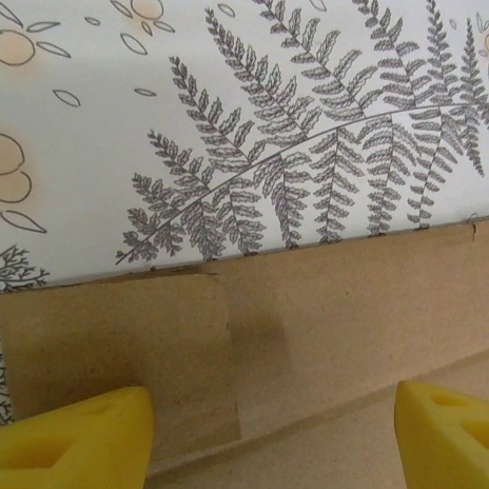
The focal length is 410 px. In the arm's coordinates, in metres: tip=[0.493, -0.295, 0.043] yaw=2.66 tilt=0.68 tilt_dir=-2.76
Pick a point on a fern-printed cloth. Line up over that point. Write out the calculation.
Fern-printed cloth: at (237, 104)
Spot straight below the gripper: (239, 386)
Error right in the picture ≈ 0.001 m
Error up in the picture ≈ 0.077 m
Picture right, in the arm's axes = (cos(yaw), sin(yaw)) = (cos(2.66), sin(2.66)) = (-0.886, 0.463)
Picture up, in the arm's axes = (-sin(yaw), cos(yaw)) = (-0.463, -0.886)
Move = error right × picture right + error up × picture up = 0.001 × (-0.886, 0.463) + 0.077 × (-0.463, -0.886) = (-0.037, -0.068) m
Goal = tip + move = (0.493, -0.295) + (-0.037, -0.068) = (0.456, -0.363) m
Distance to move = √((-0.037)² + (-0.068)²) = 0.077 m
Already lined up (within 0.02 m)? 0.077 ≥ 0.02, so no
